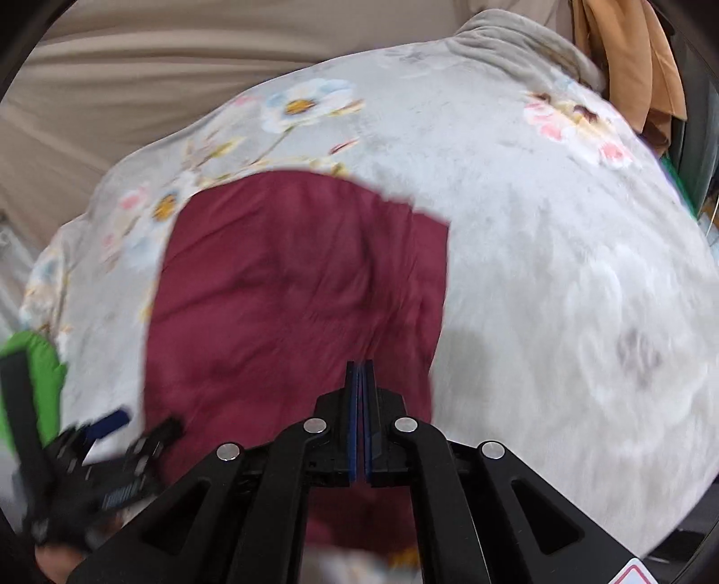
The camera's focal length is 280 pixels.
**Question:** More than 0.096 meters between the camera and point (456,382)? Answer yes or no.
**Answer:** Yes.

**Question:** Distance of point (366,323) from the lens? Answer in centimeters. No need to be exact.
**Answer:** ~20 centimeters.

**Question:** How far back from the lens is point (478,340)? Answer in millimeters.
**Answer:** ~192 millimeters.

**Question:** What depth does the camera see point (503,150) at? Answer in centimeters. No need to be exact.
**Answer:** ~27 centimeters.

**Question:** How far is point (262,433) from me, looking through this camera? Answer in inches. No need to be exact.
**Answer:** ~7 inches.

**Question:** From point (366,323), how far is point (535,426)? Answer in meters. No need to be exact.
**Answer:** ~0.15 meters.

